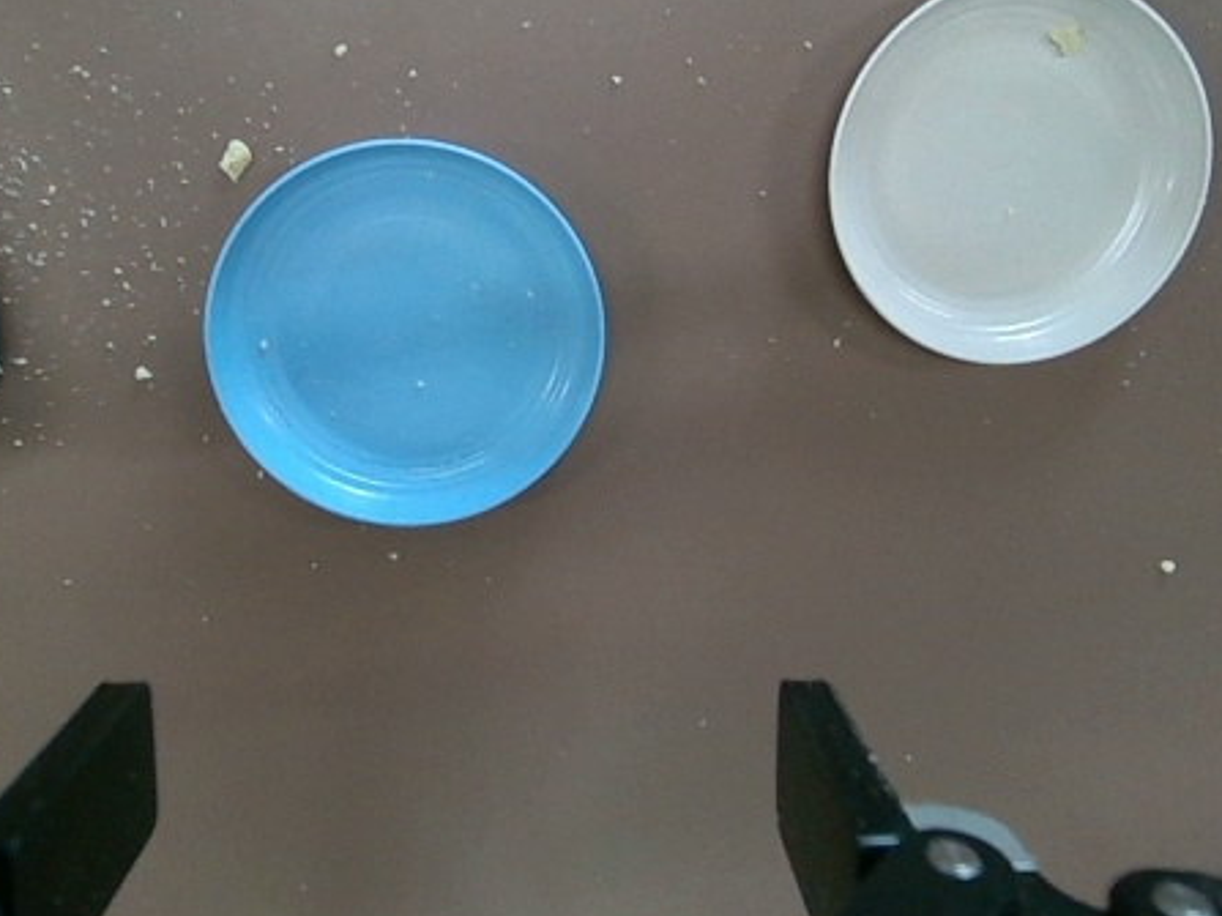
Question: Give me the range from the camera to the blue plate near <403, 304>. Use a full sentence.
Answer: The blue plate near <403, 304> appears at a camera distance of 54.2 cm.

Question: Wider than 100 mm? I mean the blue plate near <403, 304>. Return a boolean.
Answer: true

